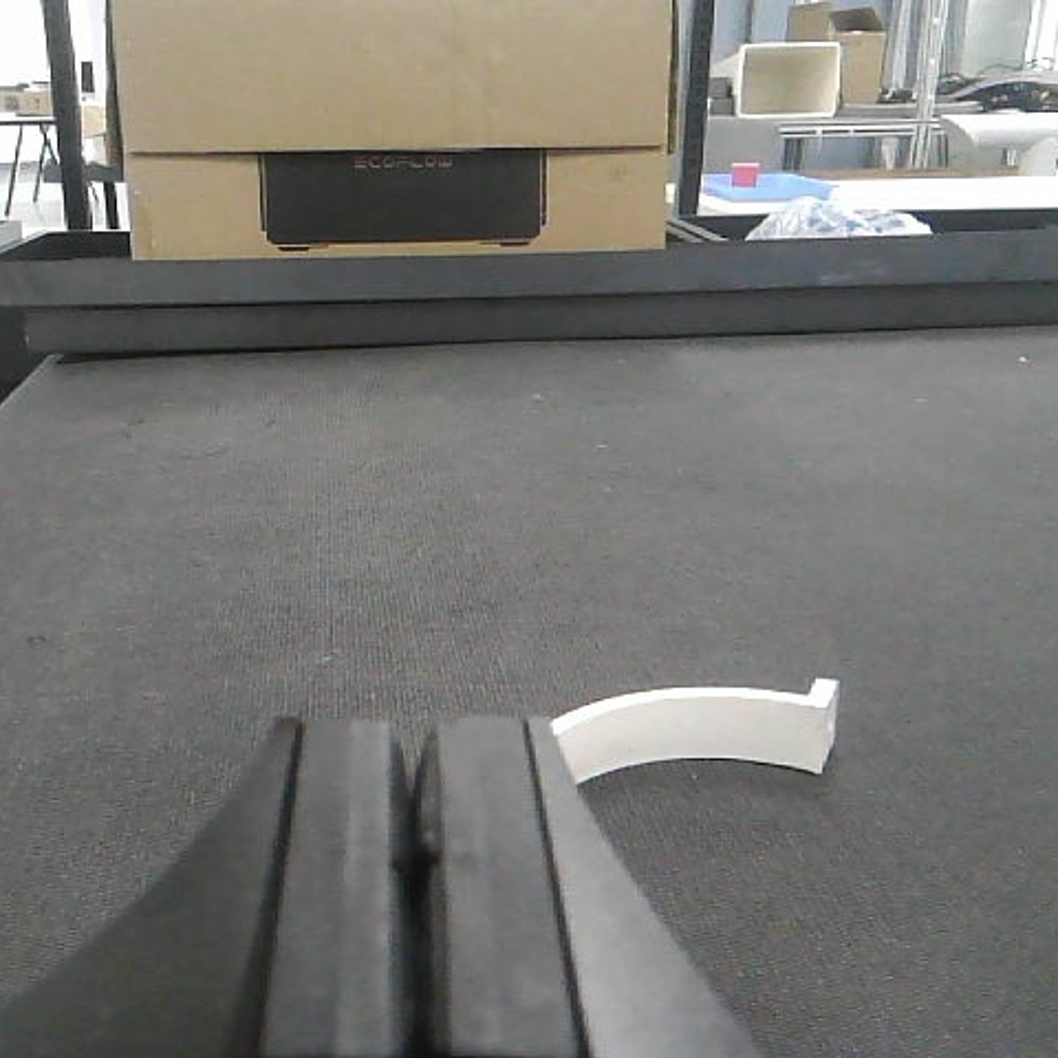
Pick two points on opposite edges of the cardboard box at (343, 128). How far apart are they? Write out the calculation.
Real span: about 44.4 cm
Edges: (124, 128), (666, 128)
Span in pixels = 666 - 124 = 542 px
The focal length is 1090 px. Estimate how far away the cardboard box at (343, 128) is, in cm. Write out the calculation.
Depth = focal length * real span / span in pixels = 1090 * 44.4 / 542 = 89.3 cm
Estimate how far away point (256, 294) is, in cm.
89.4
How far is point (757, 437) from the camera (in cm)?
69.5
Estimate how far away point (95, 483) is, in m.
0.643
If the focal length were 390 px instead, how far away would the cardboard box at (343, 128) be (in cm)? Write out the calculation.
Depth = focal length * real span / span in pixels = 390 * 44.4 / 542 = 31.9 cm
